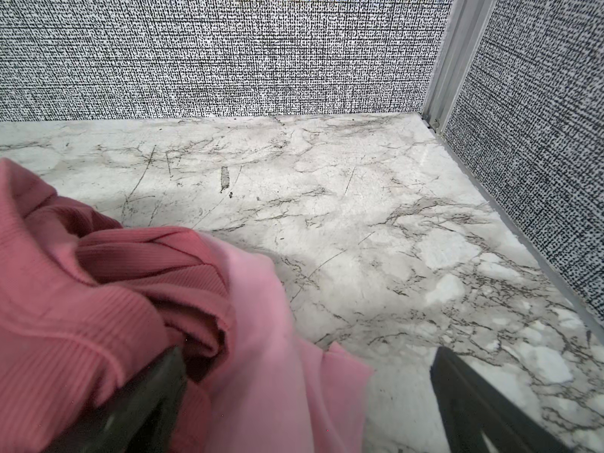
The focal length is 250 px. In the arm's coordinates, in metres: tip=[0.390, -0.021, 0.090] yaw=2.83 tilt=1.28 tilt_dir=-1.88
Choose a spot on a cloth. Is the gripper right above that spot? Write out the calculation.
Cloth: at (79, 295)
Going straight down, the gripper lands at: (306, 415)
Error right in the picture ≈ -0.074 m
Error up in the picture ≈ 0.010 m
Picture right, in the arm's axes = (cos(yaw), sin(yaw)) = (cos(2.83), sin(2.83)) = (-0.952, 0.307)
Picture up, in the arm's axes = (-sin(yaw), cos(yaw)) = (-0.307, -0.952)
Move = error right · picture right + error up · picture up = -0.074 · (-0.952, 0.307) + 0.010 · (-0.307, -0.952) = (0.067, -0.032) m
New position = tip + move = (0.390, -0.021) + (0.067, -0.032) = (0.457, -0.053) m
Distance to move = √(0.067² + (-0.032)²) = 0.074 m
Lined up (within 0.02 m)? 0.074 ≥ 0.02, so no
